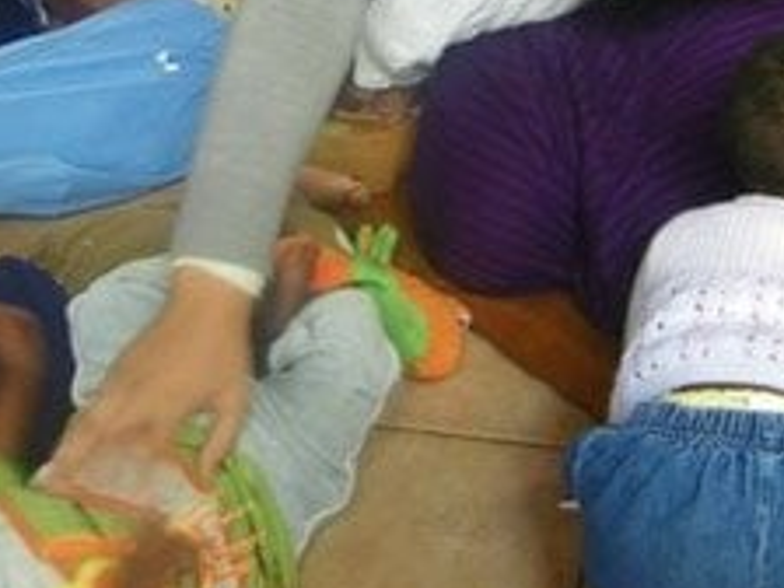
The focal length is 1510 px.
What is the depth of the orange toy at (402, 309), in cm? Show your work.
Endpoints: (323, 243), (460, 365)
True size ≈ 18.3 cm
Size in the image = √((460 - 323)² + (365 - 243)²) = 183 px
Distance = focal length · true size / size in the image = 1510 · 18.3 / 183 = 151.0 cm
